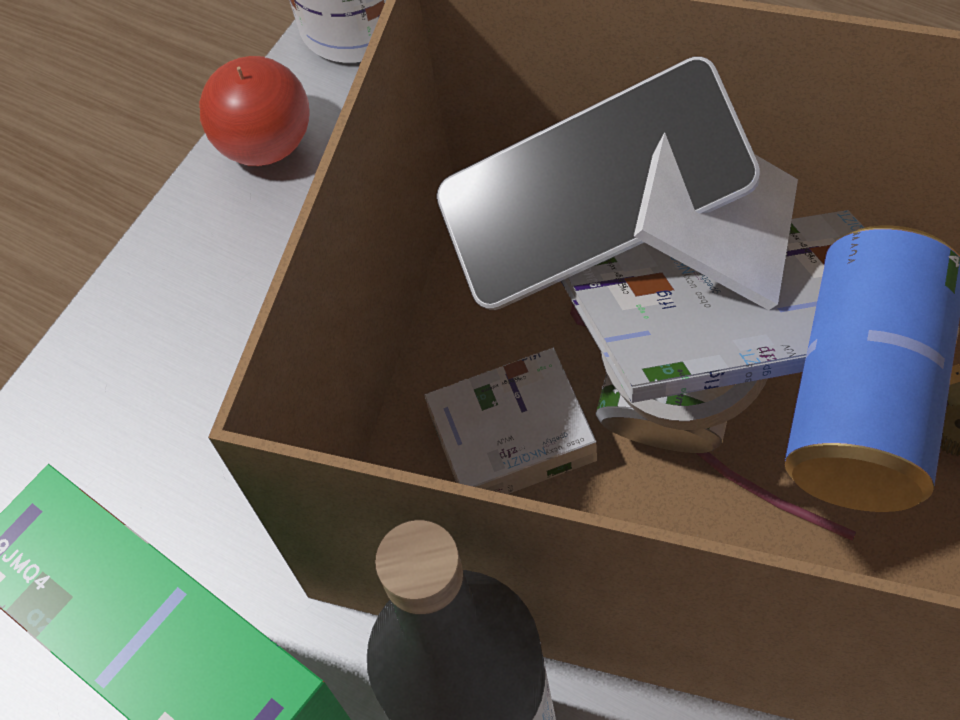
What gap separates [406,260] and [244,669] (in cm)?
33.9

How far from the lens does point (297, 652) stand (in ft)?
2.639

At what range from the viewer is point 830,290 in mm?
658

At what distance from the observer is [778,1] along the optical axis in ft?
7.131

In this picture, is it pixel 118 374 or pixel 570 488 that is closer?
pixel 570 488

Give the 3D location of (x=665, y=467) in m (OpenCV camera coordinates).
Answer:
(0.111, 0.064, 0.834)

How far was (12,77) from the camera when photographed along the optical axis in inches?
88.75

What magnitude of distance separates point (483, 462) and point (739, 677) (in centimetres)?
19.4

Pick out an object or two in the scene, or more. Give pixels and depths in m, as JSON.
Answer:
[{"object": "can", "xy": [877, 370], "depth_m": 0.620}, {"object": "box", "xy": [512, 425], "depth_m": 0.826}]

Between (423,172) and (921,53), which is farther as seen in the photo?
(423,172)

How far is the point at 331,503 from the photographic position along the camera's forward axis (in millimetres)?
659

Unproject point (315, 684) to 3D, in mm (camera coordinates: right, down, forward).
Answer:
(-69, 135, 581)

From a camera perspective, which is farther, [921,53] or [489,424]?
[489,424]

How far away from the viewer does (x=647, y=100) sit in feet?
2.334

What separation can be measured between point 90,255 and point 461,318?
51.47 inches

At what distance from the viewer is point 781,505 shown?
81.0 centimetres

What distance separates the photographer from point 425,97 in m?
0.831

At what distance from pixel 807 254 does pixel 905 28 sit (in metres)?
0.125
